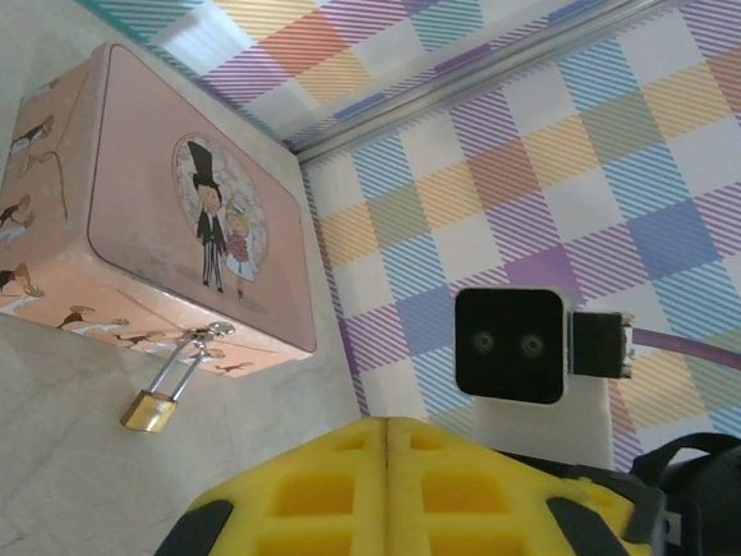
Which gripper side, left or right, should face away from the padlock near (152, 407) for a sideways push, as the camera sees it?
right
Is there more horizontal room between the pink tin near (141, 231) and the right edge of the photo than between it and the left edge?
yes
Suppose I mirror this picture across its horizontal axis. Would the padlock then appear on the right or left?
left
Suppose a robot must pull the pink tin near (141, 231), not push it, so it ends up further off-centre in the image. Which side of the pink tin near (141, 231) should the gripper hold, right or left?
left
